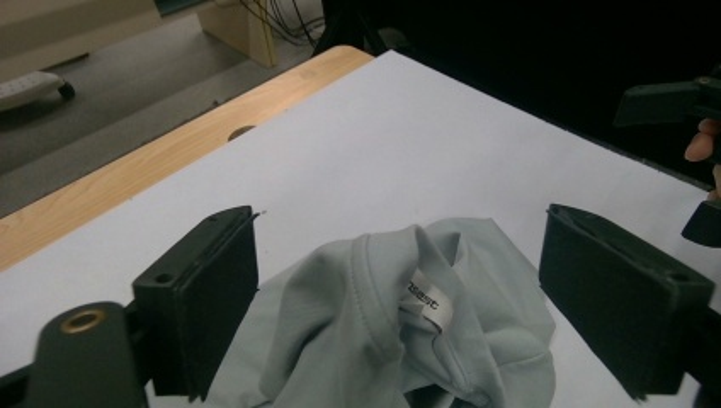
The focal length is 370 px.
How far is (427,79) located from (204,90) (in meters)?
1.254

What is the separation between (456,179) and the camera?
37.8 centimetres

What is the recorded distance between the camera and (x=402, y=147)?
1.344 feet

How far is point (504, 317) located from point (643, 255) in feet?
0.675

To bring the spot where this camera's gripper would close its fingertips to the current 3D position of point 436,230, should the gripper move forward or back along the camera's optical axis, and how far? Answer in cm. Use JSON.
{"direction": "forward", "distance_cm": 20.2}

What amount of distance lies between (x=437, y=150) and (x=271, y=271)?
0.713ft

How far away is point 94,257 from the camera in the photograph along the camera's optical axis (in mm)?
328

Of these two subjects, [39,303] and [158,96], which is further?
[158,96]

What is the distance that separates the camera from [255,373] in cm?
26.2

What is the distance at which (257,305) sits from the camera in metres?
0.295

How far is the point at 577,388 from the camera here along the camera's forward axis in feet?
0.829

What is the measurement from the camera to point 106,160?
1.242 metres

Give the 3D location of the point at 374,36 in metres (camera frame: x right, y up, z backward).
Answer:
(0.039, 0.464, -1.018)

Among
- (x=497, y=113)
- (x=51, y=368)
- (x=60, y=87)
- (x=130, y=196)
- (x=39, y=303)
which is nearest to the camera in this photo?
(x=51, y=368)

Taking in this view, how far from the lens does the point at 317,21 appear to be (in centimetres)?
175.9

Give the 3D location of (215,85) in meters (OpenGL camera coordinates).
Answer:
(-0.594, 0.484, -1.500)

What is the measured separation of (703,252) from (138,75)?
1850 mm

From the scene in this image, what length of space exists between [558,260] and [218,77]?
1.671m

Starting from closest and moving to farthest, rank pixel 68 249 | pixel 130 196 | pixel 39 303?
pixel 39 303 < pixel 68 249 < pixel 130 196

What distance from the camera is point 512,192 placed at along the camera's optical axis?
0.364 metres

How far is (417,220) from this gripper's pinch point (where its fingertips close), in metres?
0.237

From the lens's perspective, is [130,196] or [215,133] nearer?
[130,196]

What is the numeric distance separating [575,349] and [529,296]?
47mm

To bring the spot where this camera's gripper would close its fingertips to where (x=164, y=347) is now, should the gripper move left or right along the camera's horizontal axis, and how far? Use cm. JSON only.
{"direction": "left", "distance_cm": 4.3}

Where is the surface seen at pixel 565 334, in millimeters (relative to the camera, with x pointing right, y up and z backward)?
(154, -97, -275)

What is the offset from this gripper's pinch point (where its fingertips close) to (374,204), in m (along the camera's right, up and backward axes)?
(0.004, 0.007, -0.246)
